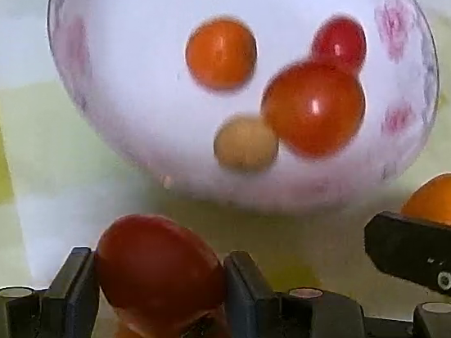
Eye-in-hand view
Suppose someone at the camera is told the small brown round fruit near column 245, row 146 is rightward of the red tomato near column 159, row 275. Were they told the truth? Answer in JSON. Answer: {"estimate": "yes"}
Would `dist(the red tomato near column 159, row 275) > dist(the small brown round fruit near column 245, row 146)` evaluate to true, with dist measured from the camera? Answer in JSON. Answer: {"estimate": "no"}
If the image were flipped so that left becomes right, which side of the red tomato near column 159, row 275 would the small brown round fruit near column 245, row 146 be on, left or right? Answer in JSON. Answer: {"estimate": "left"}
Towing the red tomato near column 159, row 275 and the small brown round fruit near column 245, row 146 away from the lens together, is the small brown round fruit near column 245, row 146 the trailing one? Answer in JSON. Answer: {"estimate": "no"}
